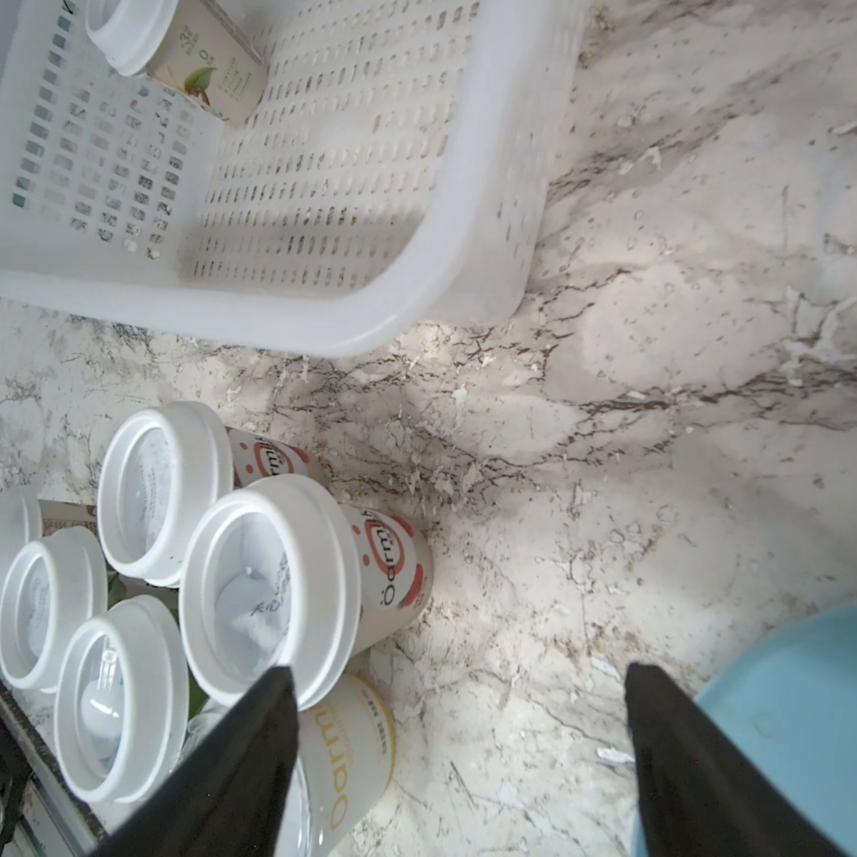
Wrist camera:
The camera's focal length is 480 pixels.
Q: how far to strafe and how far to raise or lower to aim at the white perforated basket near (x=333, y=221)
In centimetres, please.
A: Slide 7cm to the left and 6cm up.
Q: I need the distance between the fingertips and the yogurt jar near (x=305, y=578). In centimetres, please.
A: The yogurt jar near (x=305, y=578) is 6cm away.
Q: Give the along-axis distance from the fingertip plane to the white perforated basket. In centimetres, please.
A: 22cm.
